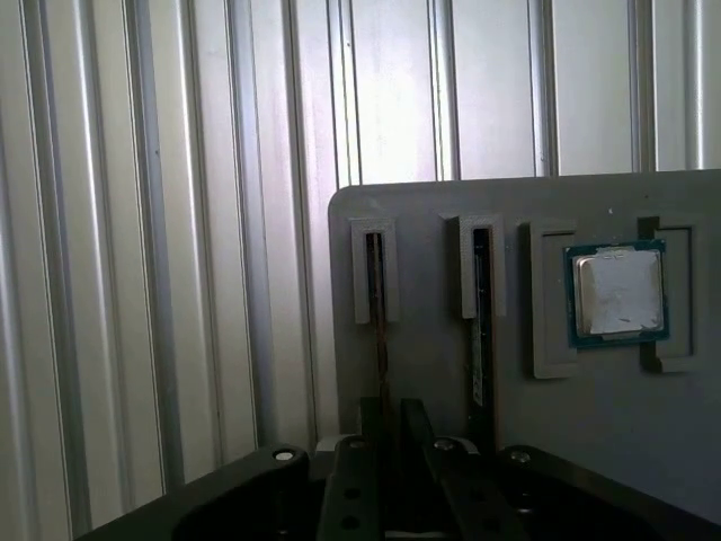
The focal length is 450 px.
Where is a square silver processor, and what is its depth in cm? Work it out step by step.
Location: (616, 281)
Edges: (575, 293), (662, 289)
Apparent span = √((662 − 575)² + (293 − 289)²) = 87 px
Real span ≈ 3.2 cm
Distance from the camera = focal length × real span ÷ apparent span = 450 × 3.2 ÷ 87 = 16.6 cm
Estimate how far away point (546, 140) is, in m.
0.176
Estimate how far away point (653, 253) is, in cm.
16.0
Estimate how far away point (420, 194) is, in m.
0.171
